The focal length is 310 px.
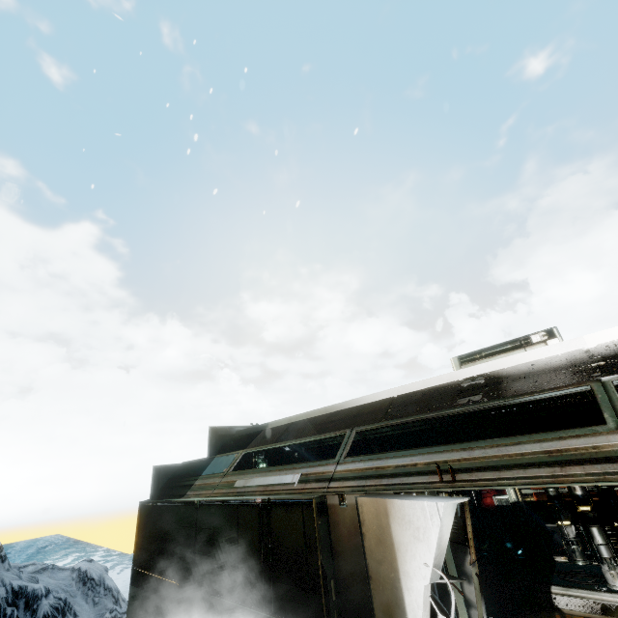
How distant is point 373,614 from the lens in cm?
337

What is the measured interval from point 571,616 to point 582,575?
139cm

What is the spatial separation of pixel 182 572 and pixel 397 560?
568 cm

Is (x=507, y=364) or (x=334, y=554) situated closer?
(x=334, y=554)

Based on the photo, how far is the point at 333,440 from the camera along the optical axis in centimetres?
1123

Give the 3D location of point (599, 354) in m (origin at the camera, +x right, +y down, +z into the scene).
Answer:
(4.41, 0.70, 4.70)

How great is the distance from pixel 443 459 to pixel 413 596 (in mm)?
1455

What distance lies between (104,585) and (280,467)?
1128 cm

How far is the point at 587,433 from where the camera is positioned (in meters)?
3.07

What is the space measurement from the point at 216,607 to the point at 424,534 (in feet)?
16.1

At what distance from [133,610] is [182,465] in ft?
10.8

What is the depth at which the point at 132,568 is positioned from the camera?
820 cm

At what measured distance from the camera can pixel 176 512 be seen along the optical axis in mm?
7246

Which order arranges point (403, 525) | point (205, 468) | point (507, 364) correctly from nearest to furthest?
point (403, 525), point (507, 364), point (205, 468)

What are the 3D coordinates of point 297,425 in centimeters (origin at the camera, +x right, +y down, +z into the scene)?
(-32, 332, 883)

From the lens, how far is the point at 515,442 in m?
3.46

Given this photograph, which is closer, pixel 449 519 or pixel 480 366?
pixel 449 519

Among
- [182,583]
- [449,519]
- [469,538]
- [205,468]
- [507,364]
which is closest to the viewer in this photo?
[449,519]

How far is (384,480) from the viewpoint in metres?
4.17

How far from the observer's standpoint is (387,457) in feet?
14.8

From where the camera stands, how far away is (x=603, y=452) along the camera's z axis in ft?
9.34

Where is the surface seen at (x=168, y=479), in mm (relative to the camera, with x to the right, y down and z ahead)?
(-4327, 5248, 9516)

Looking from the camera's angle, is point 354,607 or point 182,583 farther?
point 182,583
